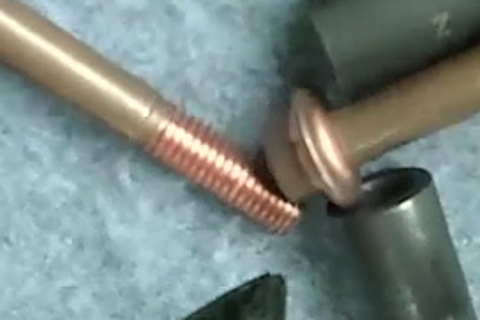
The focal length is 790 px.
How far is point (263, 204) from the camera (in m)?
0.129
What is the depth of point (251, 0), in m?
0.127
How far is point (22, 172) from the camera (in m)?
0.133
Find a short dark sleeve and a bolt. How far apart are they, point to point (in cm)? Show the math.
Short dark sleeve: pixel (415, 278), depth ≈ 12.3 cm
Bolt: pixel (64, 55), depth ≈ 12.0 cm
Difference in the image plane ≈ 6.3 cm
Depth difference = 12.3 - 12.0 = 0.3 cm
Straight-line distance = sqrt(difference in the image plane^2 + depth difference^2) = sqrt(6.3^2 + 0.3^2) = 6.3 cm
